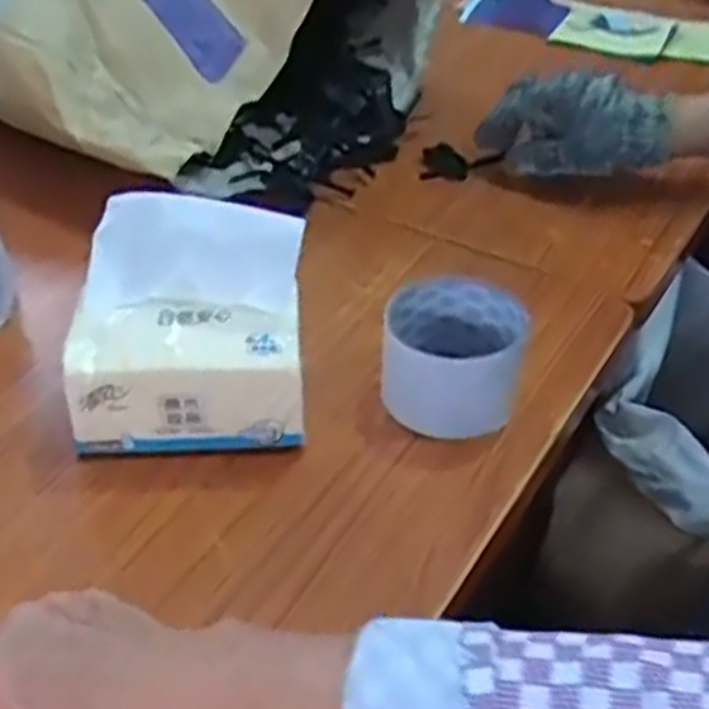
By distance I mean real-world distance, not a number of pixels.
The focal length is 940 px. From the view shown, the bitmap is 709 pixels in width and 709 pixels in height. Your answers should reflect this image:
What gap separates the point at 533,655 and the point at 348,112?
599 millimetres

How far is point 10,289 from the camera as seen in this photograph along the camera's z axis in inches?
25.25

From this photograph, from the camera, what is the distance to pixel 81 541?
1.624 feet

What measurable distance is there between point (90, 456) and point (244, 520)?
0.328 ft

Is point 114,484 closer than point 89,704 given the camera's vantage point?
No

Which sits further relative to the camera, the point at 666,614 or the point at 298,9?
the point at 298,9

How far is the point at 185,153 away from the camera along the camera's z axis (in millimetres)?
683

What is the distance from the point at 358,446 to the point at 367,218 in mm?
261

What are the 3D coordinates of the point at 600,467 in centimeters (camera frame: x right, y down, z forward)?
(19.4, 9.0, 74.6)

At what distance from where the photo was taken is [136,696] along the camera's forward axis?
1.186 feet

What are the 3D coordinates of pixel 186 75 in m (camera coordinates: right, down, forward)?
(-0.135, -0.224, 0.756)

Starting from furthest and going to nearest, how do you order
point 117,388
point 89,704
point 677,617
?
point 677,617
point 117,388
point 89,704

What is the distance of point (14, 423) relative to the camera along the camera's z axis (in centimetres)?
55.1

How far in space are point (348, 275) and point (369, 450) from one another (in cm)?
18.6

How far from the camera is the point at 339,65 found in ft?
2.91

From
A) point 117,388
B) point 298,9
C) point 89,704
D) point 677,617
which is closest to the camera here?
point 89,704

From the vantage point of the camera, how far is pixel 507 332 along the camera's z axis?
58.1 cm

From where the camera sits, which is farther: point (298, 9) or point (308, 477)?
point (298, 9)

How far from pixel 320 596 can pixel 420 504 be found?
0.08 m

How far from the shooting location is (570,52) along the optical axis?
40.50 inches

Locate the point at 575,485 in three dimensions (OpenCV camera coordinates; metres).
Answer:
(0.182, 0.108, 0.775)

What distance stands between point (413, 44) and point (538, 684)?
2.342ft

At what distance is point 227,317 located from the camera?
0.52m
